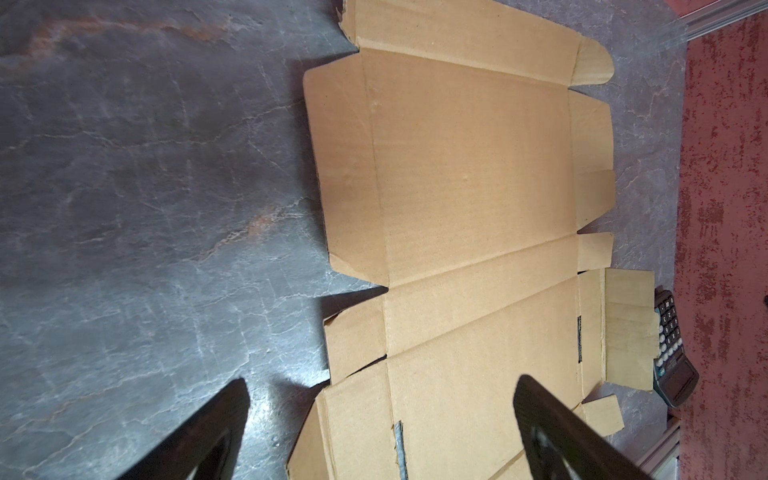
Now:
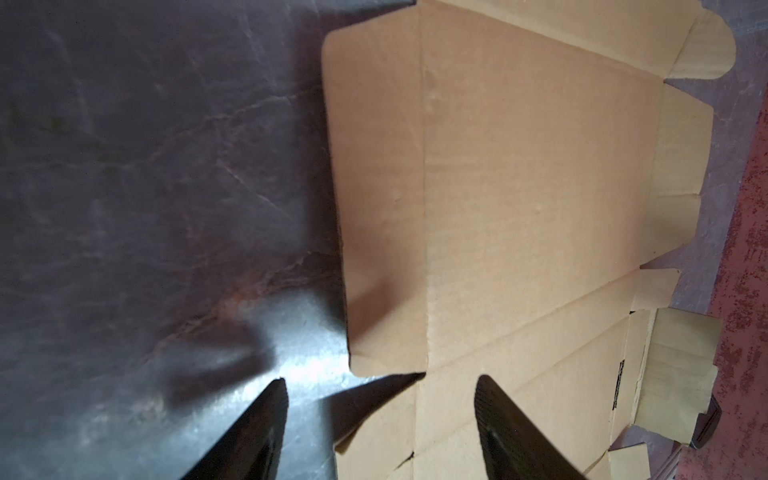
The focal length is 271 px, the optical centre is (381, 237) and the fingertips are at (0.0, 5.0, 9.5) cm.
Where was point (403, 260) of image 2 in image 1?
[362, 202]
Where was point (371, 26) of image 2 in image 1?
[331, 65]
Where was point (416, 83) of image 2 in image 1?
[363, 96]
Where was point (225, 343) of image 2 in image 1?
[253, 248]
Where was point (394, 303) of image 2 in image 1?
[357, 229]
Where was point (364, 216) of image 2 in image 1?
[333, 170]
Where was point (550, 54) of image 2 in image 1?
[458, 74]
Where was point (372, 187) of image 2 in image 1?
[337, 153]
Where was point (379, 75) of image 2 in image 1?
[338, 91]
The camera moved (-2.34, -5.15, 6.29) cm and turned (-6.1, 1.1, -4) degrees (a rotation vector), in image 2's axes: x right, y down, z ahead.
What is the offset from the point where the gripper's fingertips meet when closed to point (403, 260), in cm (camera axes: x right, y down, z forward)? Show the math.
Match in image 1: (362, 202)
Lens distortion: small
Without the rotation = (362, 202) rotated by (6.1, -1.1, 4) degrees = (360, 171)
Shift in y = 171 - 260 = -89 px
Pixels from centre = 171 - 237 = -66 px
Depth = (focal length * move down - pixels from centre * move ahead) / shift = (271 * (-5.15) - (-66) * 6.29) / (-89) = (-1395.65 - (-415.14)) / (-89) = -980.51 / (-89) = 11.0 cm
Right of the camera = (x - centre x) * depth / focal length = (403 - 381) * 11.0 / 271 = 0.9 cm
Down from the camera = (y - centre y) * depth / focal length = (260 - 237) * 11.0 / 271 = 0.9 cm
Offset = (right, down, depth) - fingertips = (0.9, 0.9, 11.0) - (0.0, 5.0, 9.5) = (0.9, -4.1, 1.5) cm
Between the fingers? no
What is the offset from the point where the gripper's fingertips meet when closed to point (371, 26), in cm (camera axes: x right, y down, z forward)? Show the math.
Match in image 1: (331, 65)
Lens distortion: small
Without the rotation = (331, 65) rotated by (6.1, -1.1, 4) degrees = (336, 17)
Shift in x = 336 - 371 = -35 px
Pixels from centre = 336 - 381 = -45 px
Depth = (focal length * move right - pixels from centre * move ahead) / shift = (271 * (-2.34) - (-45) * 6.29) / (-35) = (-634.14 - (-283.05)) / (-35) = -351.09 / (-35) = 10.0 cm
Right of the camera: about -0.4 cm
Down from the camera: about -7.3 cm
Offset = (right, down, depth) - fingertips = (-0.4, -7.3, 10.0) - (0.0, 5.0, 9.5) = (-0.4, -12.3, 0.5) cm
Between the fingers? no
